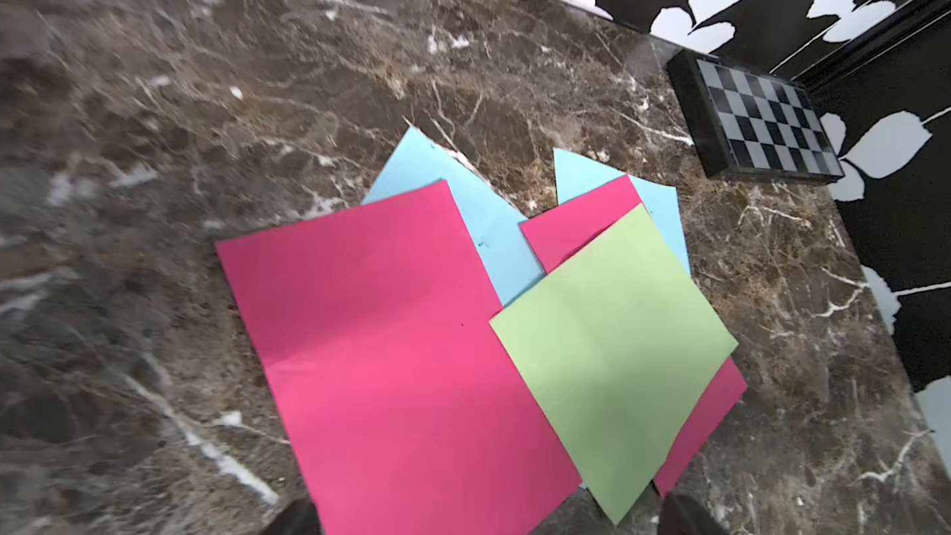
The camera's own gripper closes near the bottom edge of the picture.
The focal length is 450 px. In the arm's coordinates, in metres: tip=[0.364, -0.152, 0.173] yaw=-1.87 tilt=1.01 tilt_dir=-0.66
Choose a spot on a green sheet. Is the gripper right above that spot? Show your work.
Green sheet: at (617, 341)
Spot straight below the gripper: (328, 501)
Offset right in the picture ~ 0.201 m
Offset up in the picture ~ 0.102 m
Picture right, in the arm's axes = (cos(yaw), sin(yaw)) = (cos(-1.87), sin(-1.87)) = (-0.295, -0.956)
Picture up, in the arm's axes = (-sin(yaw), cos(yaw)) = (0.956, -0.295)
Move = offset right * picture right + offset up * picture up = 0.201 * (-0.295, -0.956) + 0.102 * (0.956, -0.295) = (0.038, -0.222) m
Target = tip + move = (0.364, -0.152) + (0.038, -0.222) = (0.402, -0.374) m
Distance to move = sqrt(0.038**2 + (-0.222)**2) = 0.225 m
Lined up (within 0.02 m)? 0.225 >= 0.02, so no
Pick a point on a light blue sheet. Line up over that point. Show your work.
Light blue sheet: at (582, 174)
Spot straight below the gripper: (328, 501)
Offset right in the picture ~ 0.182 m
Offset up in the picture ~ 0.239 m
Picture right, in the arm's axes = (cos(yaw), sin(yaw)) = (cos(-1.87), sin(-1.87)) = (-0.295, -0.956)
Picture up, in the arm's axes = (-sin(yaw), cos(yaw)) = (0.956, -0.295)
Move = offset right * picture right + offset up * picture up = 0.182 * (-0.295, -0.956) + 0.239 * (0.956, -0.295) = (0.175, -0.244) m
Target = tip + move = (0.364, -0.152) + (0.175, -0.244) = (0.539, -0.396) m
Distance to move = sqrt(0.175**2 + (-0.244)**2) = 0.300 m
Already lined up (within 0.02 m)? 0.300 >= 0.02, so no
